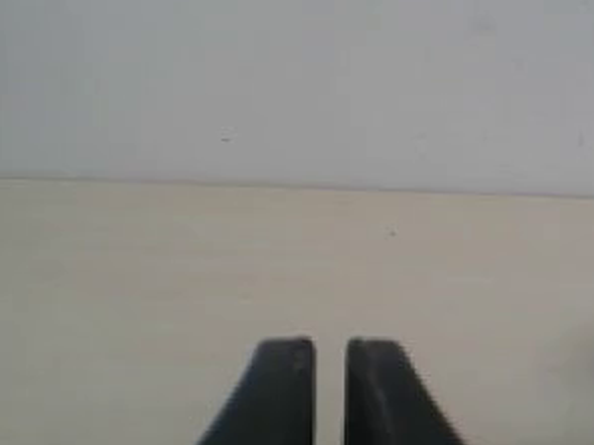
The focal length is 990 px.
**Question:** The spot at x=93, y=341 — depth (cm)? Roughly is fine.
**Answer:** about 54 cm

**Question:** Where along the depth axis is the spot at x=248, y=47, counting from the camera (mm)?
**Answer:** about 648 mm

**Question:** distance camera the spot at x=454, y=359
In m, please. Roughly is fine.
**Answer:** about 0.53 m

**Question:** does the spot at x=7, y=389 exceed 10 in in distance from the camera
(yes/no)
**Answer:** yes

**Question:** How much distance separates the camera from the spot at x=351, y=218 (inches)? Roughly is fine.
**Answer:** about 26 in

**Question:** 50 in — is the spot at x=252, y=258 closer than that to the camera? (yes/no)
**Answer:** yes

